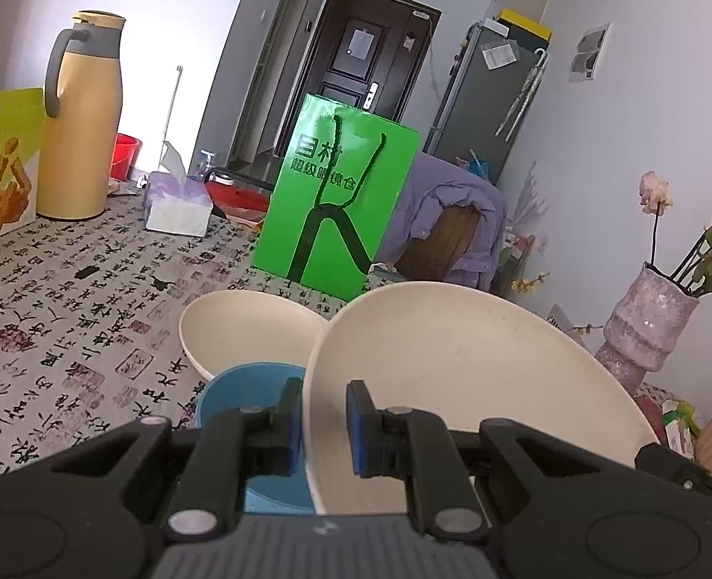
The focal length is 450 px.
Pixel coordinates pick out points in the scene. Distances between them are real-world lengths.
distance from the point at (315,289) to the point at (469,357) is roughly 50.9 cm
Along the depth axis, the point at (440,385) lies beyond the point at (253,468) by 12.1 cm.
The point at (575,263) is more remote from the camera than the point at (517,339) by 152.7 cm.
The camera sees the point at (315,289) at a depth of 72.1 cm.
From the look of it, the point at (404,291) is 22.0 cm from the camera.
Along the camera's viewing axis, the point at (469,357) is 22.9 cm out.
